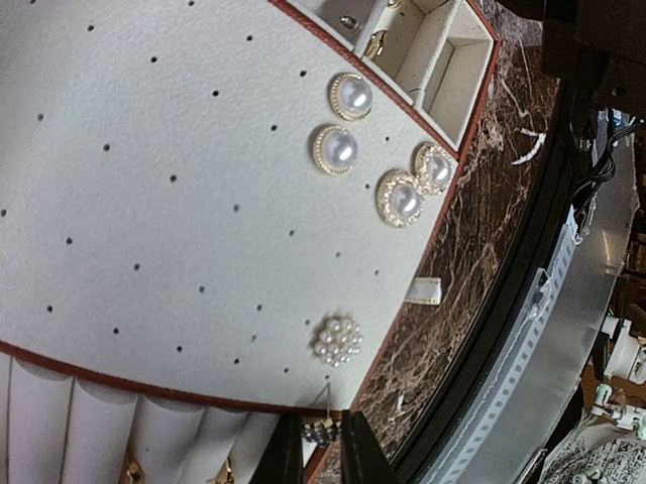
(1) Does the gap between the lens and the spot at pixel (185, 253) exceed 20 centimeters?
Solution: no
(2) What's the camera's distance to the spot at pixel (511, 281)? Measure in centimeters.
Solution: I'd estimate 19.3 centimeters.
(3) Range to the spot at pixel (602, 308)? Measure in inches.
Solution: Close to 17.1 inches.
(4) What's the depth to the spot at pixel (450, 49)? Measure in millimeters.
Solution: 119 millimeters.
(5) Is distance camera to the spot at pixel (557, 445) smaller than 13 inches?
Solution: no
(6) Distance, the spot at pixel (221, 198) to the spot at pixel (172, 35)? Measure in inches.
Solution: Best guess: 1.4 inches.
